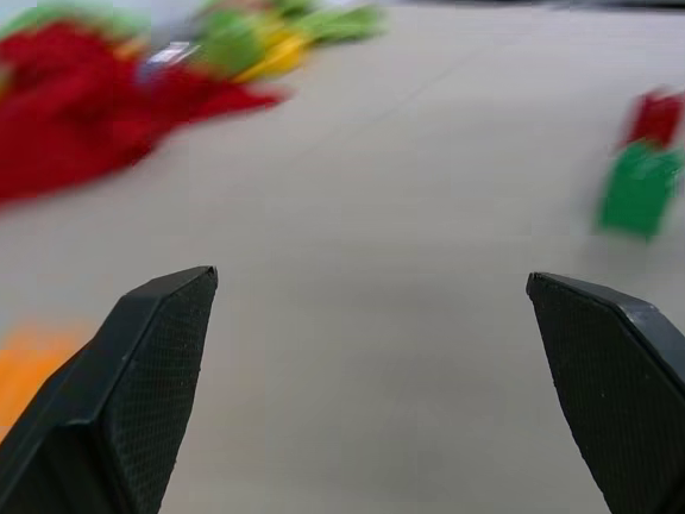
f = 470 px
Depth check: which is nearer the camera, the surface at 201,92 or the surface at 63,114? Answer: surface at 63,114
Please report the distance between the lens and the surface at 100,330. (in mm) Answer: 68
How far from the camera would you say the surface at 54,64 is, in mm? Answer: 392
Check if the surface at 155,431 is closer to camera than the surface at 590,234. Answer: Yes
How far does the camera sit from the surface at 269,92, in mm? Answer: 502
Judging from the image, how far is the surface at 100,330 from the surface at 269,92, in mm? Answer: 475
